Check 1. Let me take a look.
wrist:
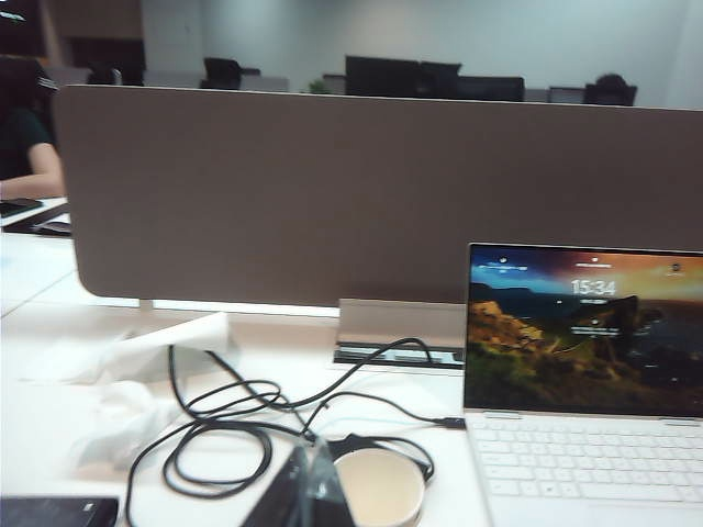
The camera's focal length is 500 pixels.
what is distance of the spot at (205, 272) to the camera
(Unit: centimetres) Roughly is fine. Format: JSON {"estimate_cm": 78}
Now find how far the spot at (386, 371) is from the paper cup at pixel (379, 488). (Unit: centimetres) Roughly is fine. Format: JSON {"estimate_cm": 29}
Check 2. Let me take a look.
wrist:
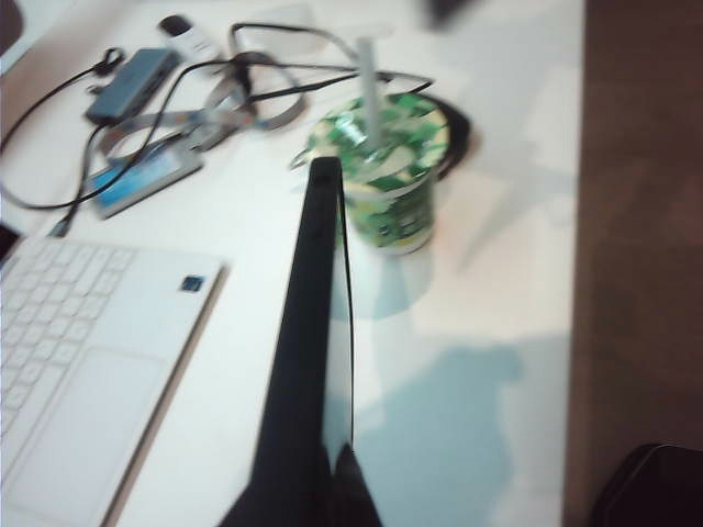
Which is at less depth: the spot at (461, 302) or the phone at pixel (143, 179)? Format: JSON {"estimate": "spot at (461, 302)"}
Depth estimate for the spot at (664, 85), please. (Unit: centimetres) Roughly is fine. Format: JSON {"estimate_cm": 148}
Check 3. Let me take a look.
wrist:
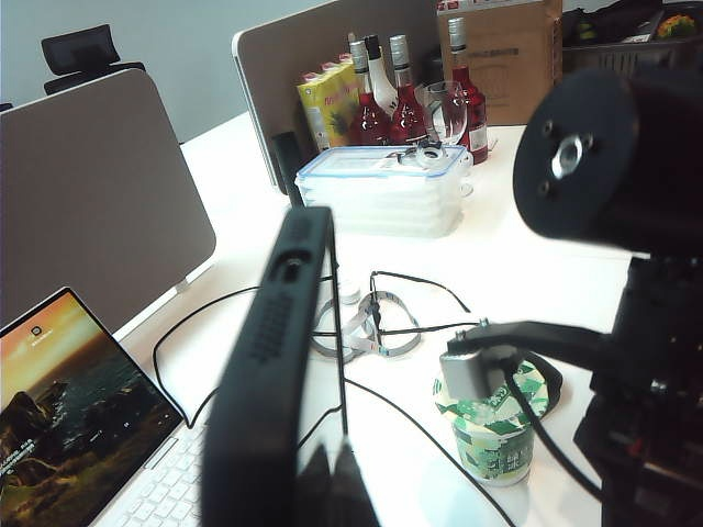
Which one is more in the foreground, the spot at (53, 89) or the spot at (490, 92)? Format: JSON {"estimate": "spot at (490, 92)"}
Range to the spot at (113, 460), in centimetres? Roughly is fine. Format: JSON {"estimate_cm": 51}
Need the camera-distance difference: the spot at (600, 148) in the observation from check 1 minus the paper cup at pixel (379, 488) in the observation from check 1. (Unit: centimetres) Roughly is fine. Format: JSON {"estimate_cm": 31}
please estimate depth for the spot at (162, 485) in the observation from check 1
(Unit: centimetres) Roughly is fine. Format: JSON {"estimate_cm": 47}
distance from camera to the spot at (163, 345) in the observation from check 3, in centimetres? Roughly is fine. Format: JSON {"estimate_cm": 72}
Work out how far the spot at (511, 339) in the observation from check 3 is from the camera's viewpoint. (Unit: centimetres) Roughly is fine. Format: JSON {"estimate_cm": 24}
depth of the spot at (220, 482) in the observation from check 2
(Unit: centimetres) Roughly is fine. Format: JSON {"estimate_cm": 31}
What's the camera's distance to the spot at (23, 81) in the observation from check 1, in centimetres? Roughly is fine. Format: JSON {"estimate_cm": 158}
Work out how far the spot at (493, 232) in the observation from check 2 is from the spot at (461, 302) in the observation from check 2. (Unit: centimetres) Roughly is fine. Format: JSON {"estimate_cm": 7}
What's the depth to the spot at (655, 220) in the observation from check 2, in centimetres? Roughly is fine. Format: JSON {"estimate_cm": 122}
